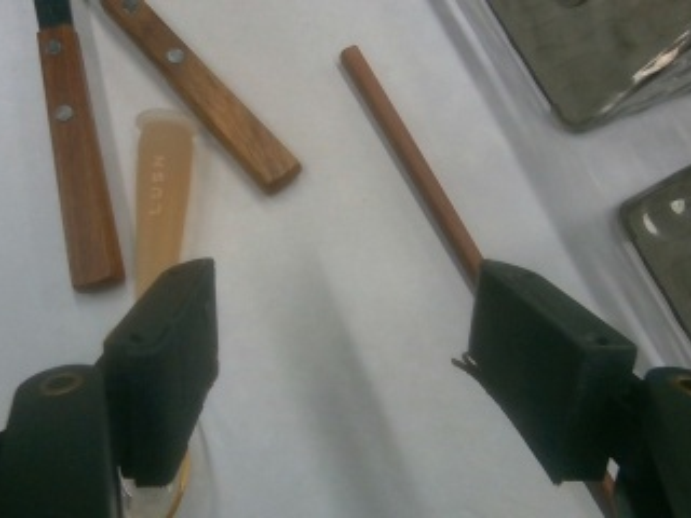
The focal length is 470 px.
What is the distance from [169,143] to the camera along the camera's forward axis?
5.88 inches

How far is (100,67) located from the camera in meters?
0.169

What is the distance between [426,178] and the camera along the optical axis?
17.7cm

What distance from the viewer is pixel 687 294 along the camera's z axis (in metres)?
0.171

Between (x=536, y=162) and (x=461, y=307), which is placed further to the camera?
(x=536, y=162)

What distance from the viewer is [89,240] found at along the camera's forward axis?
0.142 m

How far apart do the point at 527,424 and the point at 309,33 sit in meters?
0.167

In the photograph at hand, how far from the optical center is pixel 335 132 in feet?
0.587

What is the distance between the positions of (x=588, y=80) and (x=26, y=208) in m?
0.202

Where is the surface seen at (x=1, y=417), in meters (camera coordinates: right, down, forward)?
(-0.105, 0.048, 0.133)

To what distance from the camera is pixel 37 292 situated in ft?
0.472

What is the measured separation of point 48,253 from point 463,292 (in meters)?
0.143

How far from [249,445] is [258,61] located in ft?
0.464

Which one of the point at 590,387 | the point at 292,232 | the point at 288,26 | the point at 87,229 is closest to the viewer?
the point at 590,387

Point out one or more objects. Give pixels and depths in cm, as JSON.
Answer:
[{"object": "translucent plastic spoon", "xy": [158, 195], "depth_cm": 14.3}]

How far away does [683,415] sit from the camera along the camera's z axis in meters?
0.063

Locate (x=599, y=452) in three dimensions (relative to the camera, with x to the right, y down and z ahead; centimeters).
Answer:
(3.9, 3.0, 7.5)

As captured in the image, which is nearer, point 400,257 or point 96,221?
point 96,221
